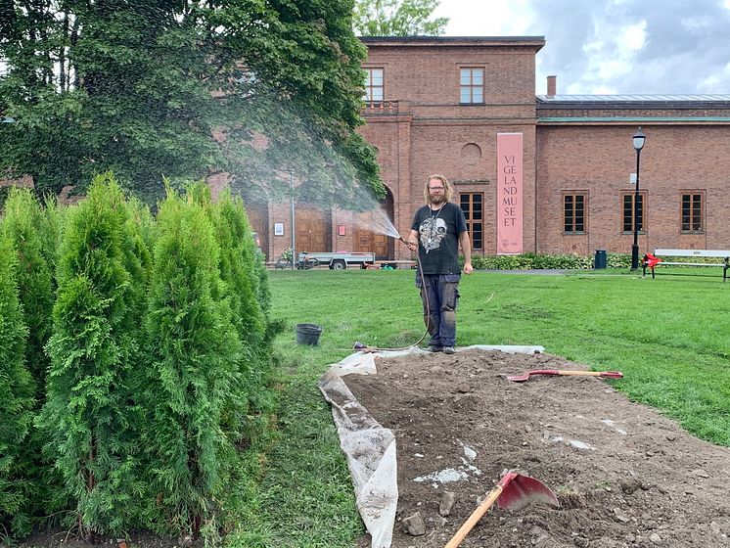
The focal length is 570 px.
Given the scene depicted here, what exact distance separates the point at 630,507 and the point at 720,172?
33883mm

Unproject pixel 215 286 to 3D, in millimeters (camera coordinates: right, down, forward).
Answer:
(-669, 55, 2568)

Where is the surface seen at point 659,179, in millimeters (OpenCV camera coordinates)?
(15771, -5064, 30734)

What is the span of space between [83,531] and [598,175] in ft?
104

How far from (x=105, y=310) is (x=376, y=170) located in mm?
18024

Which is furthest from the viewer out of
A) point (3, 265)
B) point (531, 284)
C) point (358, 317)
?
point (531, 284)

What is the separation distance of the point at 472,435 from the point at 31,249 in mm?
2618

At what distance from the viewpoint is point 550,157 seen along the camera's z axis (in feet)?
99.6

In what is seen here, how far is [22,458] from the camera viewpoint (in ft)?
7.99

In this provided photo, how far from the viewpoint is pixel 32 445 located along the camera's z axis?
248cm

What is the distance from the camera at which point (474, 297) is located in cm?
1224

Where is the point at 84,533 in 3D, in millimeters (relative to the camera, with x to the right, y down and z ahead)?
(-1208, 1119, 2469)

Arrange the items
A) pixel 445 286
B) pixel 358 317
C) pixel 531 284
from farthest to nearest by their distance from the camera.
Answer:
pixel 531 284
pixel 358 317
pixel 445 286

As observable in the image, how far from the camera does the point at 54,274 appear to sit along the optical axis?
263 cm

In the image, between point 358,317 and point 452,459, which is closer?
point 452,459

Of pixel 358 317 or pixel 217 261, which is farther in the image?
pixel 358 317

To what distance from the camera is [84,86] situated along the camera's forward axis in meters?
14.3

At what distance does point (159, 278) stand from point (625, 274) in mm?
20004

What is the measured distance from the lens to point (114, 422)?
241cm

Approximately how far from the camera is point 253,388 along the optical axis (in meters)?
3.52

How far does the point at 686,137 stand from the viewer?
30.6m

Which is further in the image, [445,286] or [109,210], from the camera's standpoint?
[445,286]

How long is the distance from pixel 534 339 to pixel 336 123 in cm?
1255
